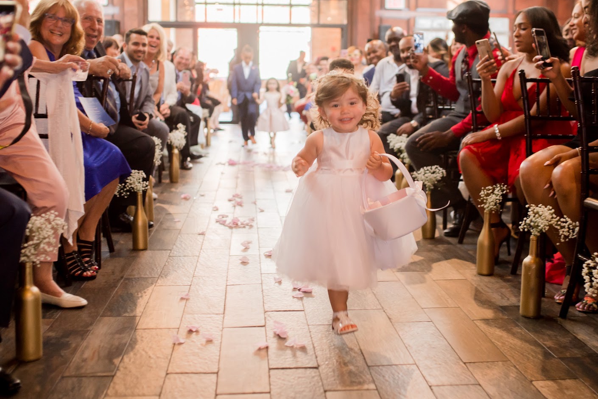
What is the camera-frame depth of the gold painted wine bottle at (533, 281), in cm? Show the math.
Edges: (534, 235), (530, 318)
Real size across the line of sight ≈ 37.6 cm
Size in pixels = √((534 − 530)² + (318 − 235)²) = 83 px
Focal length ≈ 690 px
Distance = focal length × real size / size in pixels = 690 × 37.6 / 83 = 312.6 cm
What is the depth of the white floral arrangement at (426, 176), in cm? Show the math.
Edges: (424, 189), (444, 169)
Real size across the line of sight ≈ 20.5 cm
Size in pixels = √((444 − 424)² + (189 − 169)²) = 28 px
Distance = focal length × real size / size in pixels = 690 × 20.5 / 28 = 505.2 cm
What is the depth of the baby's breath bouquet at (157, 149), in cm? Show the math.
Edges: (155, 136), (159, 164)
Real size across the line of sight ≈ 23.1 cm
Size in pixels = √((159 − 155)² + (164 − 136)²) = 28 px
Distance = focal length × real size / size in pixels = 690 × 23.1 / 28 = 569.3 cm
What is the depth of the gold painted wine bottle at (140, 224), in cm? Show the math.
Edges: (140, 191), (140, 250)
Real size across the line of sight ≈ 37.0 cm
Size in pixels = 250 − 191 = 59 px
Distance = focal length × real size / size in pixels = 690 × 37.0 / 59 = 432.7 cm
